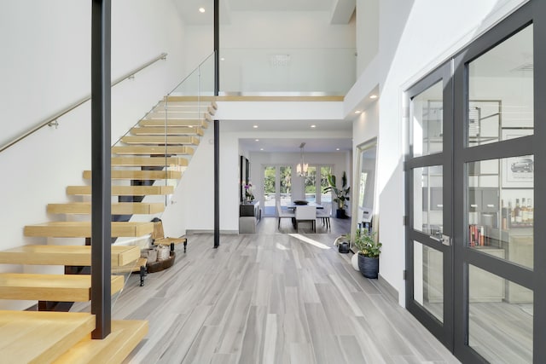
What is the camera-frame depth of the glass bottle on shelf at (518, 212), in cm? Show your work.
Edge pixels: (516, 198), (518, 223)
Real size across the view ~ 15.5 cm
Apparent size = sqrt((518 - 516)**2 + (223 - 198)**2) = 25 px
Focal length ~ 280 px
Distance = focal length * real size / apparent size = 280 * 15.5 / 25 = 173.6 cm
